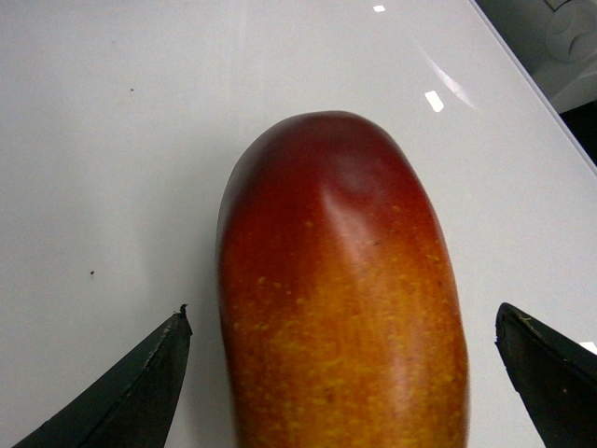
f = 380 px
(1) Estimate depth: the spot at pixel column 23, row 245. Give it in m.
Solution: 0.125
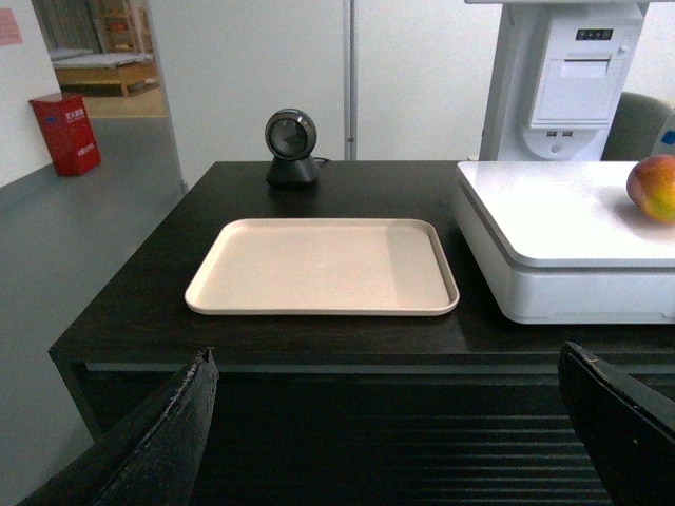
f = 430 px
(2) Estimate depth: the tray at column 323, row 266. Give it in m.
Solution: 0.534
